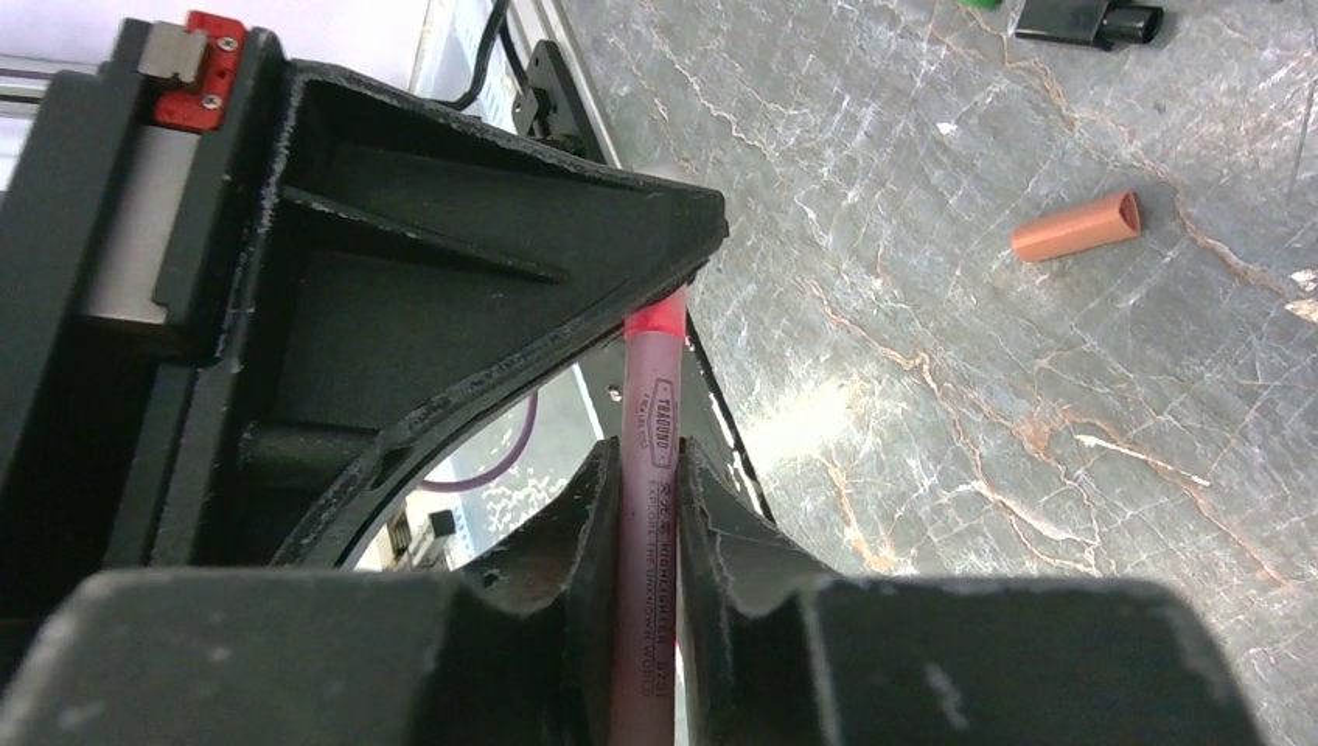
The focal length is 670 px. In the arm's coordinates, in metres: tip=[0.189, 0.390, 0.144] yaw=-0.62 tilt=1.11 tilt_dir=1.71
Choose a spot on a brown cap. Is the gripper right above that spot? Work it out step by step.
Brown cap: pixel (1096, 224)
Where the gripper would land: (648, 450)
Offset right in the picture: about 0.036 m
Offset up in the picture: about 0.051 m
Picture right, in the arm's axes = (cos(yaw), sin(yaw)) = (cos(-0.62), sin(-0.62)) = (0.814, -0.581)
Picture up, in the arm's axes = (-sin(yaw), cos(yaw)) = (0.581, 0.814)
Move = offset right * picture right + offset up * picture up = 0.036 * (0.814, -0.581) + 0.051 * (0.581, 0.814) = (0.059, 0.021) m
New position = tip + move = (0.189, 0.390) + (0.059, 0.021) = (0.248, 0.411) m
Distance to move = sqrt(0.059^2 + 0.021^2) = 0.063 m
Lined up (within 0.02 m)? 0.063 >= 0.02, so no
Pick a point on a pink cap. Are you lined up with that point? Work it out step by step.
Pink cap: pixel (661, 317)
Where the gripper would land: (648, 450)
Offset right in the picture: about 0.010 m
Offset up in the picture: about 0.031 m
Picture right, in the arm's axes = (cos(yaw), sin(yaw)) = (cos(-0.62), sin(-0.62)) = (0.814, -0.581)
Picture up, in the arm's axes = (-sin(yaw), cos(yaw)) = (0.581, 0.814)
Move = offset right * picture right + offset up * picture up = 0.010 * (0.814, -0.581) + 0.031 * (0.581, 0.814) = (0.026, 0.019) m
New position = tip + move = (0.189, 0.390) + (0.026, 0.019) = (0.215, 0.409) m
Distance to move = sqrt(0.026^2 + 0.019^2) = 0.032 m
Lined up (within 0.02 m)? 0.032 >= 0.02, so no
